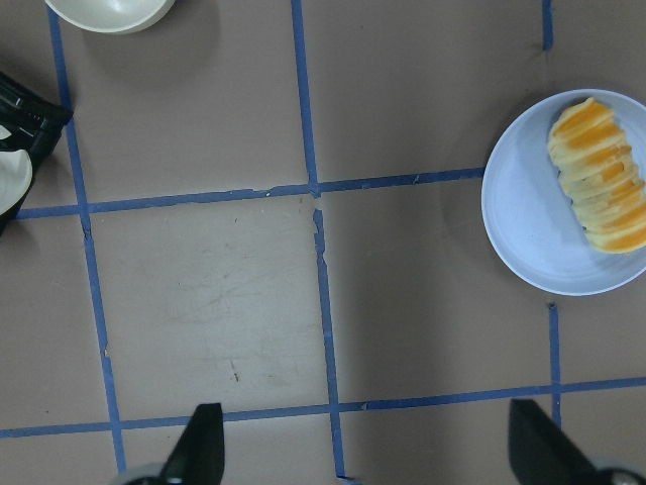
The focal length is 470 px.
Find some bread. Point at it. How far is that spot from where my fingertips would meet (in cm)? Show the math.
Where the fingertips would meet: pixel (361, 412), depth ≈ 16.0 cm
Bread: pixel (601, 174), depth ≈ 43.0 cm
Forward = object depth - fingertip depth = 43.0 - 16.0 = 27.0 cm
Right of the fingertips ≈ 24.1 cm
Down from the fingertips ≈ -12.2 cm
Straight-line distance = √(forward² + right² + down²) = √(27.0² + 24.1² + (-12.2)²) = 38.2 cm
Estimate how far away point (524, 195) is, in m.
0.476
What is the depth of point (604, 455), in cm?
51.6
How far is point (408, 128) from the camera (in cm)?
47.2
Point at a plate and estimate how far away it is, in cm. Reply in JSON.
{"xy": [525, 218], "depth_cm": 47.9}
